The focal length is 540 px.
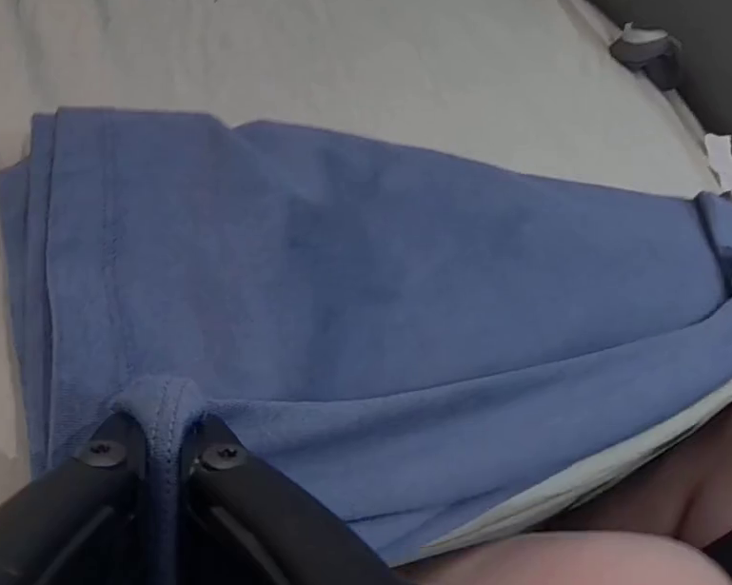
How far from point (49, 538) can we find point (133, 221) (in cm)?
11.8

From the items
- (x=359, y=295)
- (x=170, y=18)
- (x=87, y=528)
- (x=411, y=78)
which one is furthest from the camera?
(x=411, y=78)

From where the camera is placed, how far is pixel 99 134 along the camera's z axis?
0.546 ft

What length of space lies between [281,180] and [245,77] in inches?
2.92

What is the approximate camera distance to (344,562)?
70mm

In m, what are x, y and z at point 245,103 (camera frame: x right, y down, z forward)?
(-0.052, -0.086, 0.231)

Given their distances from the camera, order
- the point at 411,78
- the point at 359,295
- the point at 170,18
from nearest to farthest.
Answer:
the point at 359,295
the point at 170,18
the point at 411,78

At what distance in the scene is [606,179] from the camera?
43.9cm

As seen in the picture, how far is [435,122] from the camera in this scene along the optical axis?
321 mm

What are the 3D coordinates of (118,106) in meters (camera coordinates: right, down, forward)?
(-0.095, -0.073, 0.187)

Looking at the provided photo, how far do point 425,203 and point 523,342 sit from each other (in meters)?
0.077

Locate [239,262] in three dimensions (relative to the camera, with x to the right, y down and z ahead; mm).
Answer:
(-42, -10, 177)

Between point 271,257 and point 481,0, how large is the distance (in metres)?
0.538

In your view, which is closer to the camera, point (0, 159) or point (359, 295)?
point (0, 159)

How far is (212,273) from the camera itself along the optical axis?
0.168m

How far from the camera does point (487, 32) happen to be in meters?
0.506

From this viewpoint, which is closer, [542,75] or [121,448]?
[121,448]

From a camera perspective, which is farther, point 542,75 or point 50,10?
point 542,75

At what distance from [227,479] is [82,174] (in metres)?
0.121

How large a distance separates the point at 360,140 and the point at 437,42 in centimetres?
21.0

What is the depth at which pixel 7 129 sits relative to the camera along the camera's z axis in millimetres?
152

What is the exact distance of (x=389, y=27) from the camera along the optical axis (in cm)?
37.9

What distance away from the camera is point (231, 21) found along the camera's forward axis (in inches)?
10.56
